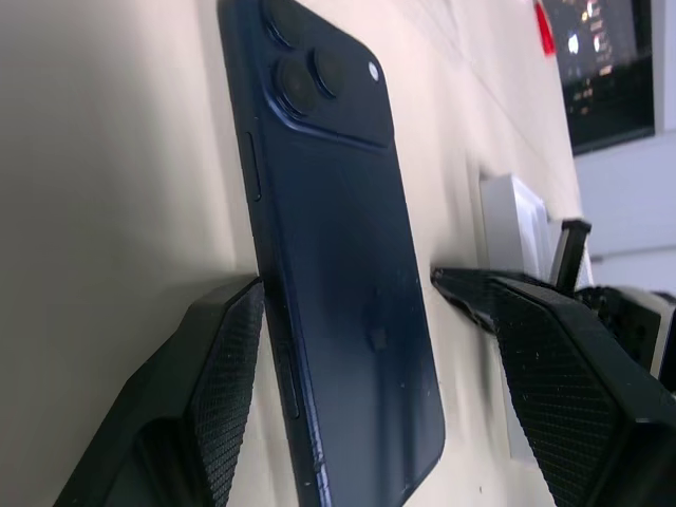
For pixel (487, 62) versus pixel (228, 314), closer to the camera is pixel (228, 314).
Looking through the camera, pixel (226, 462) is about 2.8 in away.
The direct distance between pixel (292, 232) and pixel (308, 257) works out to 0.3 in.
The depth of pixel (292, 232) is 4.1 in.
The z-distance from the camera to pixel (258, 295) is 3.8 in.
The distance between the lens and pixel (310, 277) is 4.2 in.
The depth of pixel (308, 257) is 4.2 in.
